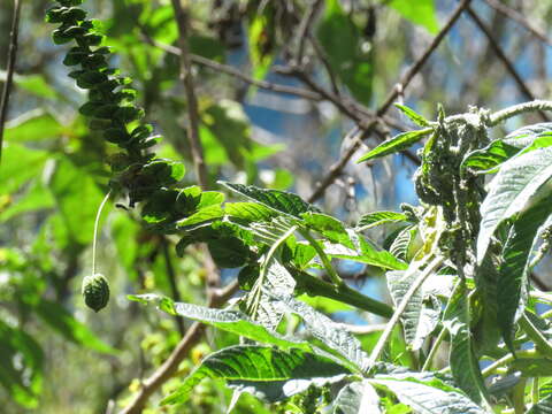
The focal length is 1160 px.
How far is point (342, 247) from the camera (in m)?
0.557
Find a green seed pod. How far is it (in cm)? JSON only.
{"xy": [96, 291], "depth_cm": 53.9}
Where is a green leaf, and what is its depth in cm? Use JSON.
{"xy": [258, 368], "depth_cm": 47.0}
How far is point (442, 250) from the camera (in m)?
0.513
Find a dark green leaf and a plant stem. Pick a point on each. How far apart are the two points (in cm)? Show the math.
Dark green leaf: pixel (396, 144), depth ≈ 53.6 cm
Plant stem: pixel (401, 309), depth ≈ 49.5 cm
Offset in the image plane ≈ 7.3 cm
Depth offset = 53.6 - 49.5 = 4.1 cm
Straight-line distance = √(offset in the image plane² + depth offset²) = √(7.3² + 4.1²) = 8.4 cm
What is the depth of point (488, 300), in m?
0.485
